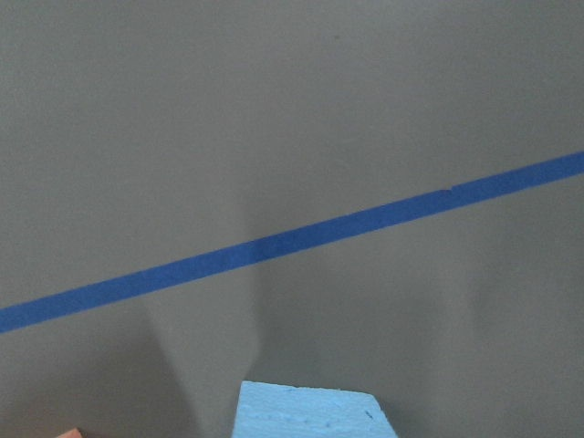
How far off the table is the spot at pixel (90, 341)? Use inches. 0.0
